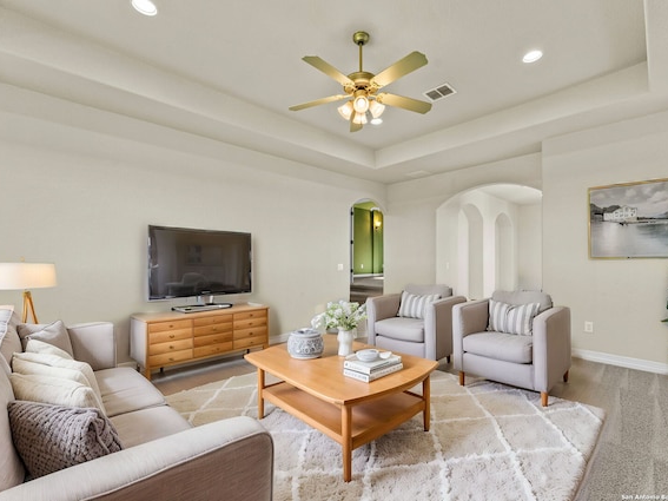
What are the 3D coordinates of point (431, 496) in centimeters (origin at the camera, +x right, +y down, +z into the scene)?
(49, 124, 176)

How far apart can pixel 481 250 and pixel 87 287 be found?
24.1 feet

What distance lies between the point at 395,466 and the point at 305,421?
22.8 inches

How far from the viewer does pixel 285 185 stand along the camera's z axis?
5068 millimetres

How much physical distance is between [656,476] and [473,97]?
3345mm

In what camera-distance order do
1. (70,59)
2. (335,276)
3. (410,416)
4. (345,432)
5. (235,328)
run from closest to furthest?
(345,432) → (410,416) → (70,59) → (235,328) → (335,276)

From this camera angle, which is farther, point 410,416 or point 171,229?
point 171,229

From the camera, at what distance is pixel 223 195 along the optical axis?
445 cm

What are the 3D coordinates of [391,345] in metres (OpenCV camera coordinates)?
(0.65, 1.06, 3.91)

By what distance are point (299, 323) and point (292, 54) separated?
3525 millimetres

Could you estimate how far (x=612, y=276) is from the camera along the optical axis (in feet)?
12.3

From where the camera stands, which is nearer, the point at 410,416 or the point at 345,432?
the point at 345,432

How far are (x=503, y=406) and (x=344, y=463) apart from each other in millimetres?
1551

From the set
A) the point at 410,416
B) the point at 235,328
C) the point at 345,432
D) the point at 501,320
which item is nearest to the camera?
the point at 345,432

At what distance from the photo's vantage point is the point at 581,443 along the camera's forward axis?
219 cm

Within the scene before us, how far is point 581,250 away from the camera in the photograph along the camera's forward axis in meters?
3.95

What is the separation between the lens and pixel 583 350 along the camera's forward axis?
3.93 m

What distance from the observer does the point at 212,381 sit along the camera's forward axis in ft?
11.4

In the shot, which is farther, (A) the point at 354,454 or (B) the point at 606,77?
(B) the point at 606,77

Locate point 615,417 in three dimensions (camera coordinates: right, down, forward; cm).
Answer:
(207, 123, 253)

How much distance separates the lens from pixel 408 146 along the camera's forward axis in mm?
4968

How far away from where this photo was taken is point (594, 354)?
3.85 metres

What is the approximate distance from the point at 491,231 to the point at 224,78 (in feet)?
23.1
